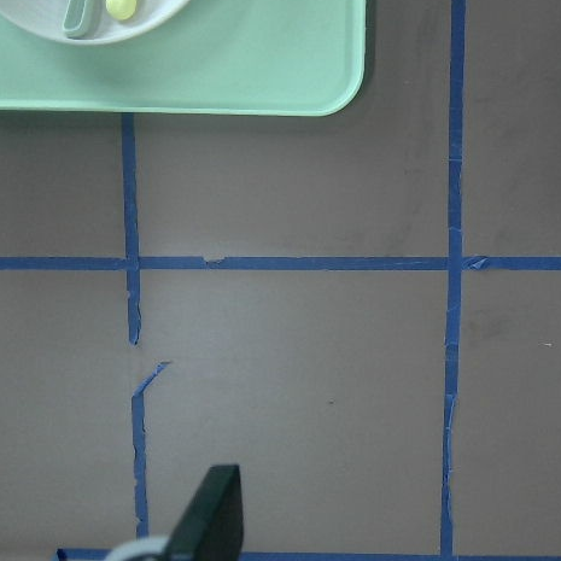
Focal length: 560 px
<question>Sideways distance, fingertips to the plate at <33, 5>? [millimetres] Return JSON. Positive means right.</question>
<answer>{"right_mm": -254}</answer>
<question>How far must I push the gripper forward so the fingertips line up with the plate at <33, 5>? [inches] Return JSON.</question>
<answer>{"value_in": 10}</answer>
